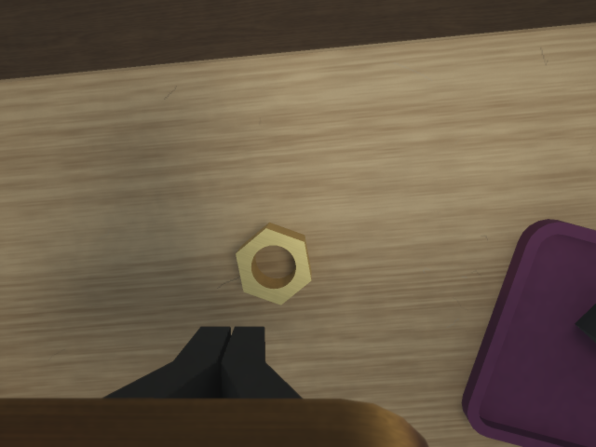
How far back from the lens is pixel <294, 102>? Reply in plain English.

10.4 inches or so.

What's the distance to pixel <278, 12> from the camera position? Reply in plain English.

About 32.9 inches.

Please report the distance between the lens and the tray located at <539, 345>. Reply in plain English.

I'd estimate 11.0 inches.

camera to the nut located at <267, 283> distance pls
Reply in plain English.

That's 10.6 inches.

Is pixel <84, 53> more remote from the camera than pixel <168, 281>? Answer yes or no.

yes

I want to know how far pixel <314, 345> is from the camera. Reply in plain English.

Somewhere near 11.3 inches.

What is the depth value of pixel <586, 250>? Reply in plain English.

Depth: 10.6 inches.

